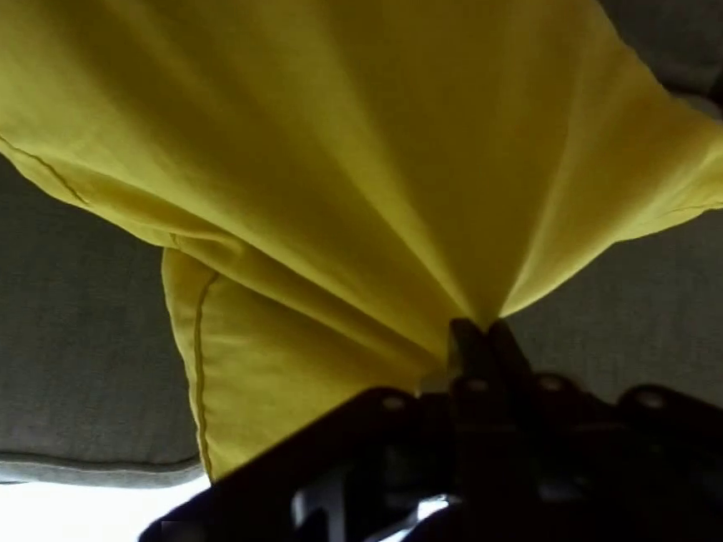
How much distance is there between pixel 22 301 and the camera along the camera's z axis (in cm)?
53.4

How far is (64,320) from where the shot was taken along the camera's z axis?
1.763 ft

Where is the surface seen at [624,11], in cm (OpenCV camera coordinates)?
(31.0, -30.7, 72.1)

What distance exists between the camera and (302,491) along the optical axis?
0.094 metres

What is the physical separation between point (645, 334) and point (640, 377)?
0.142ft

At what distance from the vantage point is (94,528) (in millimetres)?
701

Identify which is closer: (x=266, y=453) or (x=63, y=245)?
(x=266, y=453)

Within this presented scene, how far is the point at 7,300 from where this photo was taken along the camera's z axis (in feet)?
1.745

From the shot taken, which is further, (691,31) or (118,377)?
(691,31)

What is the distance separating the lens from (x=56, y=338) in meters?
0.535

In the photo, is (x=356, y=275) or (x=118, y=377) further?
(x=118, y=377)

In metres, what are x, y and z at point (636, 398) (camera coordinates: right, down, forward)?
(0.055, 0.025, 0.121)

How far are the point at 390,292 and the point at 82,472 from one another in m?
0.494

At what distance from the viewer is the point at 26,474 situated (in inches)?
22.15

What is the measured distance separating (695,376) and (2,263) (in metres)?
0.651

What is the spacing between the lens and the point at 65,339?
0.535 m

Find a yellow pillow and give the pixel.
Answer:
(336, 136)

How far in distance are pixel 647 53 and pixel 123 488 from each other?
0.775 meters
